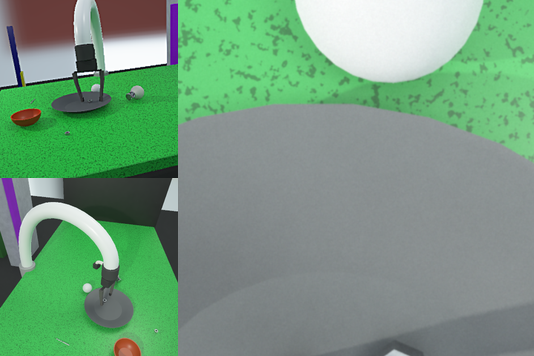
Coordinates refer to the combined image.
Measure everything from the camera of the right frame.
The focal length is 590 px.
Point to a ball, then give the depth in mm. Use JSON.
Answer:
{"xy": [389, 25], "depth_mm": 127}

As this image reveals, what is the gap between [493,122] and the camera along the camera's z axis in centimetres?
16.8

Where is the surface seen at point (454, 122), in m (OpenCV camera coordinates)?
(0.029, -0.016, 0.169)

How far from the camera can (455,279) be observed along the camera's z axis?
16.5cm

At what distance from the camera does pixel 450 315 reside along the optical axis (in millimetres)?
169

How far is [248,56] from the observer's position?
17.3 cm

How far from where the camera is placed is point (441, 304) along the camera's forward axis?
0.554 ft

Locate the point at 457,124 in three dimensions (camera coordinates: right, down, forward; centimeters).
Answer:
(3.0, -1.5, 16.9)

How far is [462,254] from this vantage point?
161mm

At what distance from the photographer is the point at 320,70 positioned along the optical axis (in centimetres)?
17.1

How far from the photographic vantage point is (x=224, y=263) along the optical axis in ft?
0.556
